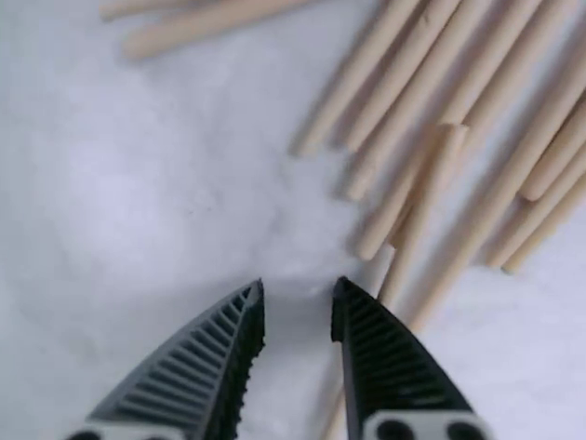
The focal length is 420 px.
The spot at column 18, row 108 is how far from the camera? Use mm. 100 mm
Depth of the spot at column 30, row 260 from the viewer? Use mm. 118 mm
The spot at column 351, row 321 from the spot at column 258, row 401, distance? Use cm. 5.5 cm
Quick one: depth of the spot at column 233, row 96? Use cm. 10.1 cm
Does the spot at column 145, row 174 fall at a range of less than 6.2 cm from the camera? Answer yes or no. no
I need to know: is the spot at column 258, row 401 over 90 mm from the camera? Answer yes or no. yes
